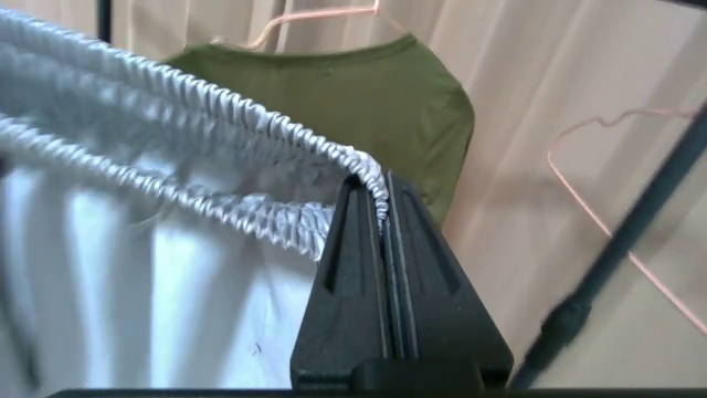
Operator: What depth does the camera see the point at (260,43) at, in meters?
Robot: 0.644 meters
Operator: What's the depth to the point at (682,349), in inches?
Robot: 25.6 inches
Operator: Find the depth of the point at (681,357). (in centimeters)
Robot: 65.7 centimeters
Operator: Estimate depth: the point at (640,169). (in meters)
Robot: 0.559 meters
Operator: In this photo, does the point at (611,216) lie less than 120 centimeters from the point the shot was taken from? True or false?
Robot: true
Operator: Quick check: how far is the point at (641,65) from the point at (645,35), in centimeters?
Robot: 3.9 centimeters
